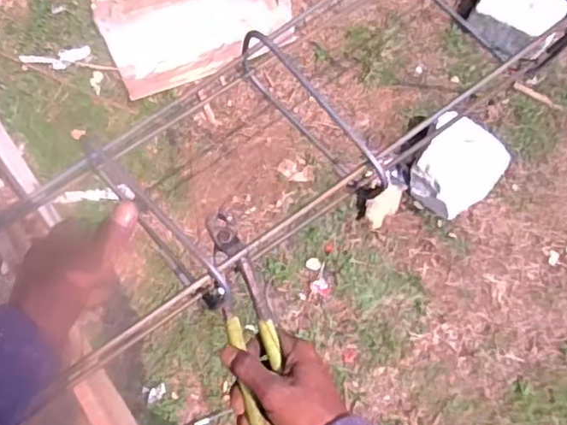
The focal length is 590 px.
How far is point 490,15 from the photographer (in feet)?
5.530

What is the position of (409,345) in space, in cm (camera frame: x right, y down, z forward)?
(27.6, 30.2, 144.9)

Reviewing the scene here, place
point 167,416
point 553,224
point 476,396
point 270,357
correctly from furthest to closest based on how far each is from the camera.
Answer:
point 553,224 → point 476,396 → point 167,416 → point 270,357

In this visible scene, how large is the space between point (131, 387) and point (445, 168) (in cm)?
88.7

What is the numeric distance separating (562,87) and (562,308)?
1.960ft

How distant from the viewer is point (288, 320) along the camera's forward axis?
1412 mm

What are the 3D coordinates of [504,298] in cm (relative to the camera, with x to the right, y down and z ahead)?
(50.2, 20.0, 152.4)

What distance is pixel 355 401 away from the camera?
4.578 ft

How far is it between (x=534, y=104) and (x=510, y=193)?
0.868ft

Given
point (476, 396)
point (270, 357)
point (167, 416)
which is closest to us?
point (270, 357)

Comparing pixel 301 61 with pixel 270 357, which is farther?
pixel 301 61

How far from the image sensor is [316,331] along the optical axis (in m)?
1.413

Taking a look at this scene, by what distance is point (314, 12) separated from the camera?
65.82 inches

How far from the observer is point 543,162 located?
165.6 cm

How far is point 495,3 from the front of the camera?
66.47 inches

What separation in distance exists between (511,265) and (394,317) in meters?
0.323

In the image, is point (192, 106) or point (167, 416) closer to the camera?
point (167, 416)

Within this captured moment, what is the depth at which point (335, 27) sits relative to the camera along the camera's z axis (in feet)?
5.491

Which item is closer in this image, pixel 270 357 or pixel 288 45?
pixel 270 357

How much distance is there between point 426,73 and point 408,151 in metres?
0.269

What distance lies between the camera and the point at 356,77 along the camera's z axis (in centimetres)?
164.6

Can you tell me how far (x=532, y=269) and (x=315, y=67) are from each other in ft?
2.400

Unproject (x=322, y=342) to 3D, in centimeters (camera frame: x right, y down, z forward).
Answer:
(8.1, 29.7, 141.0)
